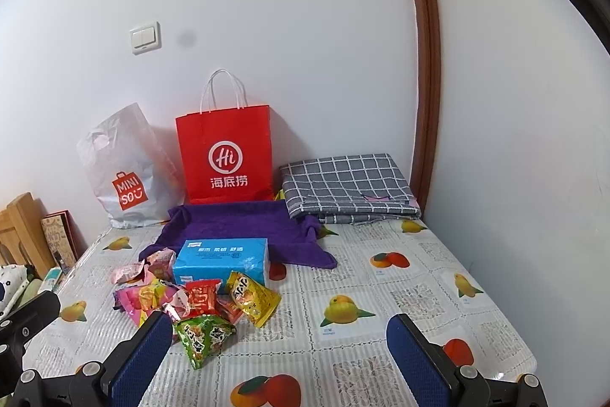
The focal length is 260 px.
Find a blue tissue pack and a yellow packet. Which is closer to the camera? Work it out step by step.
Blue tissue pack: pixel (202, 258), depth ≈ 40.9 cm
Yellow packet: pixel (258, 302), depth ≈ 36.7 cm
Comparison: 36.7 < 40.9
Closer: yellow packet
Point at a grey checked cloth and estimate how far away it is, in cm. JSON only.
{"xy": [350, 188], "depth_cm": 65.5}
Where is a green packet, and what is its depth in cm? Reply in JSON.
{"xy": [202, 335], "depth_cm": 29.7}
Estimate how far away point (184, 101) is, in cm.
60.5
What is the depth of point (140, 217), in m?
0.632
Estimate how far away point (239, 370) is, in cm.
29.7
